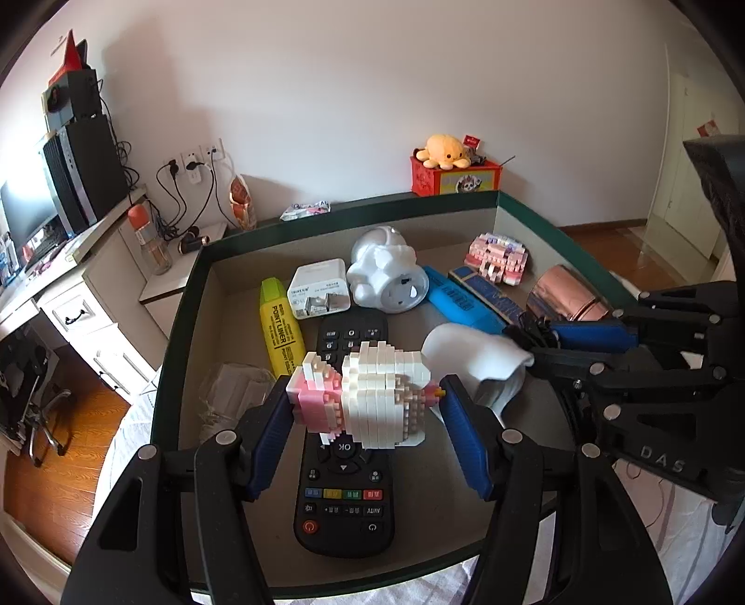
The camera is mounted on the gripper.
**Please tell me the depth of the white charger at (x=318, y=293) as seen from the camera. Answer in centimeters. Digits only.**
18.2

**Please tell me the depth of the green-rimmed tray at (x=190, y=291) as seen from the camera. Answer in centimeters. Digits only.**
17.0

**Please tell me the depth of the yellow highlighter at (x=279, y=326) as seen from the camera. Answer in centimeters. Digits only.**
18.7

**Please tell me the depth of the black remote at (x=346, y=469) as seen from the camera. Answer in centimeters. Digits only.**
11.5

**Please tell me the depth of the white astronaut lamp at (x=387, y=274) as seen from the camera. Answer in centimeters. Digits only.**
17.7

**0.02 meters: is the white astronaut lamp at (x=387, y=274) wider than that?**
Yes

